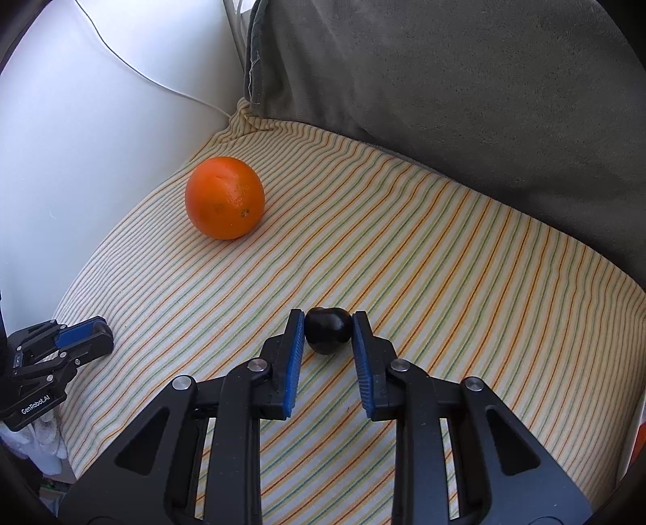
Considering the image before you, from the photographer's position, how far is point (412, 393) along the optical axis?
0.063 metres

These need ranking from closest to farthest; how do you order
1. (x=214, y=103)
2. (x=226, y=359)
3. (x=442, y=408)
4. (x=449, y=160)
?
(x=442, y=408)
(x=226, y=359)
(x=449, y=160)
(x=214, y=103)

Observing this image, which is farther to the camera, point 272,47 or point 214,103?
point 214,103

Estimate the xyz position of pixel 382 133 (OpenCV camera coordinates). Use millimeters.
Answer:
(54, -114, 209)

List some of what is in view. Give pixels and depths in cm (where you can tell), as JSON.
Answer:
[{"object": "striped cushion", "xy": [444, 263], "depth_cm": 14.4}, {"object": "white wall", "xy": [81, 141]}]

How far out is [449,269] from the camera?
0.462ft

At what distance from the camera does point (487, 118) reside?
4.93 inches

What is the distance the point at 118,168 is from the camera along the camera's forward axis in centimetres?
21.2

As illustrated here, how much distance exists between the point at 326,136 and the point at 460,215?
6.08 inches

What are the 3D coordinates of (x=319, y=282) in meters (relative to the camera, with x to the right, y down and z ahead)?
(-0.004, 0.017, 0.153)

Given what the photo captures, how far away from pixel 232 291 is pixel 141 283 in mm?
98

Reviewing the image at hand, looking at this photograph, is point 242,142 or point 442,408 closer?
point 442,408

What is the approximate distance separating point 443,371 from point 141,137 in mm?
369

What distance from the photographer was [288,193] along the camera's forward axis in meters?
0.208

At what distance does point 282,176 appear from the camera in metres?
0.224

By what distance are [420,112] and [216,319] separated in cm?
21.3

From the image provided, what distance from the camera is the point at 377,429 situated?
0.317 feet

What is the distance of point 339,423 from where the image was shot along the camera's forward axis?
102mm
